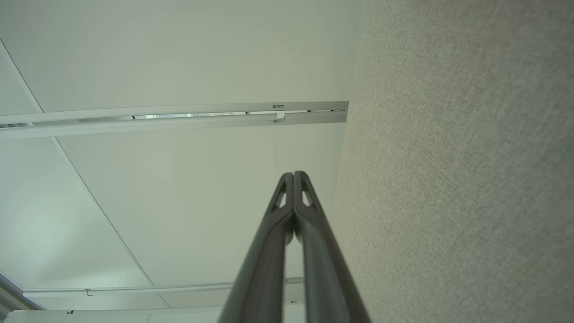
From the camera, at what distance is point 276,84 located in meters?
0.654

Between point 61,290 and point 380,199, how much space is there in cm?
160.3

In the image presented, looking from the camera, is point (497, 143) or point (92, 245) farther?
point (92, 245)

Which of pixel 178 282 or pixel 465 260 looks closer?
pixel 465 260

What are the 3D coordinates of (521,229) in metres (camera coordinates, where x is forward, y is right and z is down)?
(0.113, 0.124, 0.036)

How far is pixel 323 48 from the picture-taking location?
2.021 ft

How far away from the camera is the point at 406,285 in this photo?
21.9 cm

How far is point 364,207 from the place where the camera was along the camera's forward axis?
311 mm

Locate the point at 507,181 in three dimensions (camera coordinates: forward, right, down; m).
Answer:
(0.119, 0.122, 0.011)

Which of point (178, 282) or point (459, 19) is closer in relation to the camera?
point (459, 19)

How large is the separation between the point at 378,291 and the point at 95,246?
114.4 cm

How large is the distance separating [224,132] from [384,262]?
58.5 centimetres

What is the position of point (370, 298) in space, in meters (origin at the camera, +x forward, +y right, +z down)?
(0.303, 0.114, 0.190)

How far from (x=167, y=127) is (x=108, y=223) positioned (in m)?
0.519

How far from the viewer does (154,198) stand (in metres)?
0.809

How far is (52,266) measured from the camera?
3.167 feet

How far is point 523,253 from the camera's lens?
4.44 inches

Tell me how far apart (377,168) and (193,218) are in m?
0.812

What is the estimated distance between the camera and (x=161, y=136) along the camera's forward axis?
686 mm

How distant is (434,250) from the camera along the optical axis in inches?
7.01

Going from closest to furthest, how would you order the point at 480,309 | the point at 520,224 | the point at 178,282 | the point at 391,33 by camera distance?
the point at 520,224 < the point at 480,309 < the point at 391,33 < the point at 178,282

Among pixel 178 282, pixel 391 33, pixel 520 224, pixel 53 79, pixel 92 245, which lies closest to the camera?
pixel 520 224

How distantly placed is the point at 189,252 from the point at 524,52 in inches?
45.00
